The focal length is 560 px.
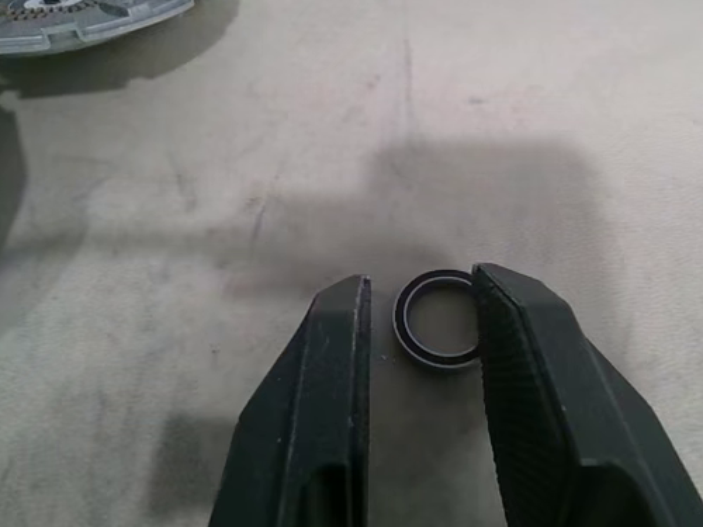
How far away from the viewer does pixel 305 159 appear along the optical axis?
13.0 cm

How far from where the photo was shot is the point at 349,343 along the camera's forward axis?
0.07 m

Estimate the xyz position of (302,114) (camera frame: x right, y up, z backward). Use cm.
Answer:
(-1.2, 3.7, -13.8)

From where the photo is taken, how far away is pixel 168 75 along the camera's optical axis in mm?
151

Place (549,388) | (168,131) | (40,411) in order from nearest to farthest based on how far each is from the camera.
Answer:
(549,388) < (40,411) < (168,131)

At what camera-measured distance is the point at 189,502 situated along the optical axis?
0.300 feet

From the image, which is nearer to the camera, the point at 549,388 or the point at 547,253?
the point at 549,388

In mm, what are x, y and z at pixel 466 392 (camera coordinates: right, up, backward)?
(20, -23, -98)

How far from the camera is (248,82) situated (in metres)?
0.15

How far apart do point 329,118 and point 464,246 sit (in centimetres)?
4.8

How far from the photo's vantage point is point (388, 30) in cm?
15.5

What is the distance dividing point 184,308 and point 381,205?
0.05 m

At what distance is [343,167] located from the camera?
12.8 cm

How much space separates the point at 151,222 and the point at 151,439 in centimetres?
4.7

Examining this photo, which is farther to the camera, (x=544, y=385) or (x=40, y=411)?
(x=40, y=411)

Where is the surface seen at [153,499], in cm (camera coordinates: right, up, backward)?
(-3.2, -3.8, -9.2)

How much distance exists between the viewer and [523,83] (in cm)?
14.0

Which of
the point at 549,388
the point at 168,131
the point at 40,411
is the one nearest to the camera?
the point at 549,388

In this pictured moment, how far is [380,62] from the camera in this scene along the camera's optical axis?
146mm

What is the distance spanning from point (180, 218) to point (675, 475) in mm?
101

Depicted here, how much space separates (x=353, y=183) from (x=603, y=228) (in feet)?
0.18

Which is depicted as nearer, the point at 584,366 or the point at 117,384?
the point at 584,366

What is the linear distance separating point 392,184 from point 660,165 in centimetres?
6.1
